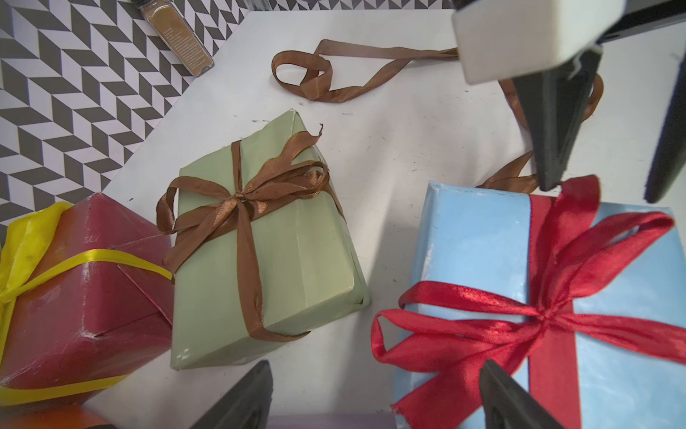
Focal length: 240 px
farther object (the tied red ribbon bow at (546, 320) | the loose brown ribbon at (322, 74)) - the loose brown ribbon
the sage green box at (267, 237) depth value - 17.6 centimetres
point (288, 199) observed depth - 18.4 centimetres
